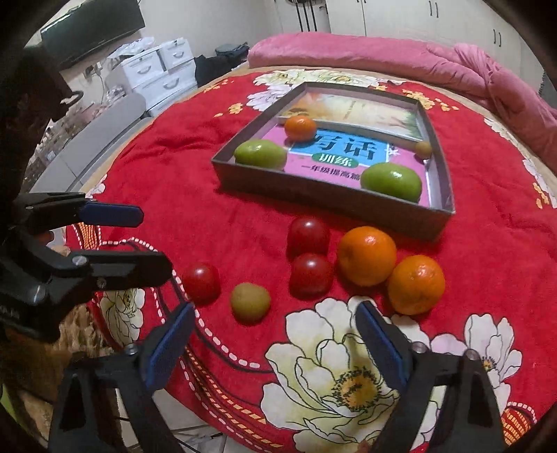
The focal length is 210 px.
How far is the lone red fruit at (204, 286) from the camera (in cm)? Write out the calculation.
True span ≈ 3.2 cm
Endpoints: (193, 265), (212, 302)
Span in the image = √((212 - 193)² + (302 - 265)²) = 42 px
Depth = focal length × true span / span in the image = 210 × 3.2 / 42 = 16.0 cm
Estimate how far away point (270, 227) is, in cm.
18.2
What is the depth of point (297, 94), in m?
0.32
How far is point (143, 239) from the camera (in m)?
0.20
